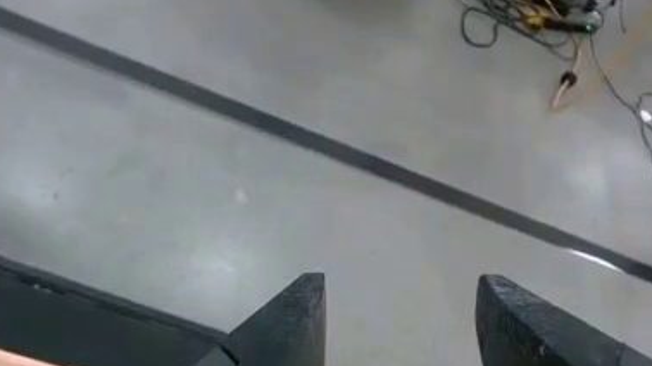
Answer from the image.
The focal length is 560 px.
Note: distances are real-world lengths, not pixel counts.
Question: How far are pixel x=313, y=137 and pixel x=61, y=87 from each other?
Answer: ~0.69m

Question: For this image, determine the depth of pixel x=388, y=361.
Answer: ~1.33m

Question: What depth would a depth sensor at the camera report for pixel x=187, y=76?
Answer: ~1.70m

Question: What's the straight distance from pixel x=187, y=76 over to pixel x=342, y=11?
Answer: ~0.70m

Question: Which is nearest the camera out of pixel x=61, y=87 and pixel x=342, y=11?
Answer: Pixel x=61, y=87

